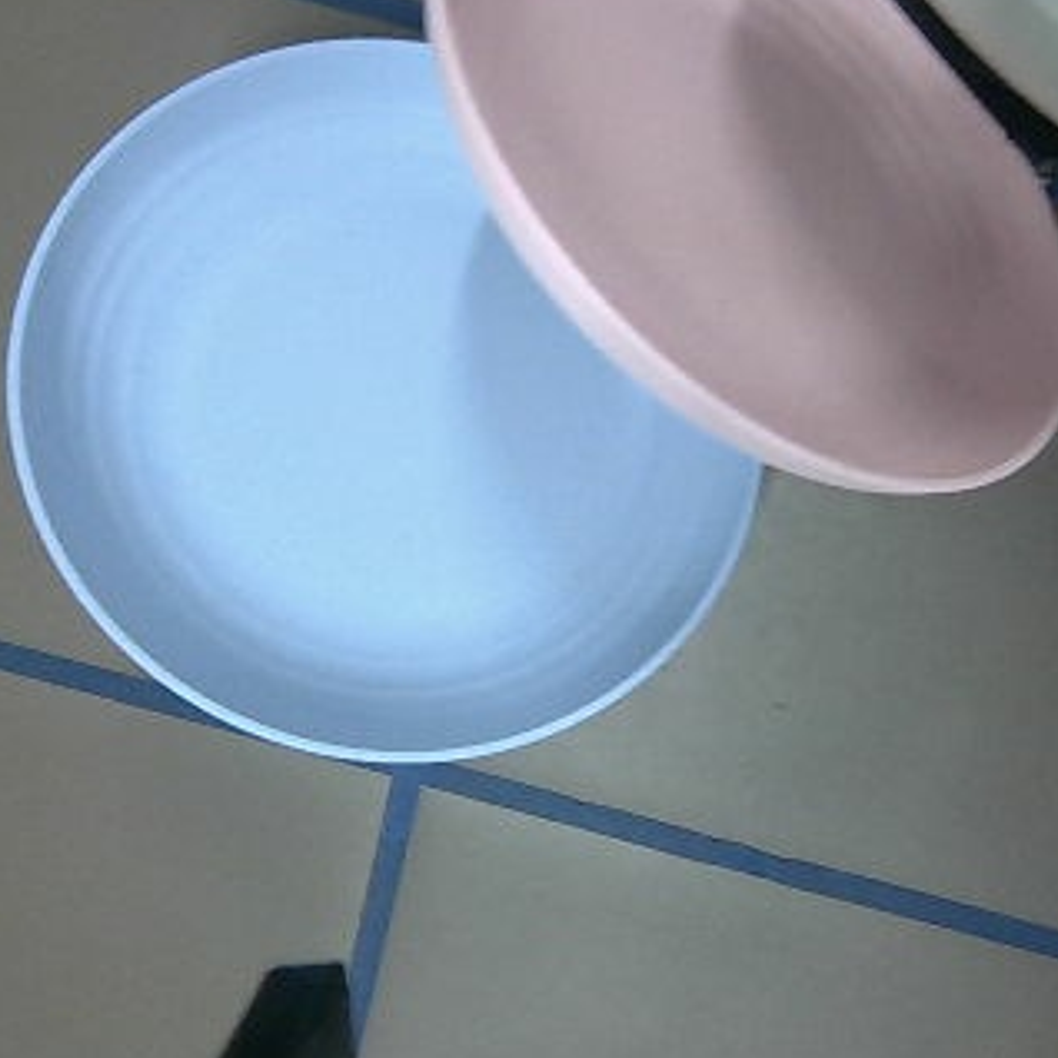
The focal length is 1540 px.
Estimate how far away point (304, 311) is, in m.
0.453
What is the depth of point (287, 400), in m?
0.451
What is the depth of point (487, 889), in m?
0.520
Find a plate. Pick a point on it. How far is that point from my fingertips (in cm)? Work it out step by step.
Where the fingertips would meet: pixel (814, 992), depth ≈ 16.0 cm
Plate: pixel (341, 480), depth ≈ 45.1 cm
Ahead = object depth − fingertip depth = 45.1 − 16.0 = 29.1 cm
Right of the fingertips ≈ -11.6 cm
Down from the fingertips ≈ -4.5 cm
Distance = √(ahead² + right² + down²) = √(29.1² + (-11.6)² + (-4.5)²) = 31.6 cm
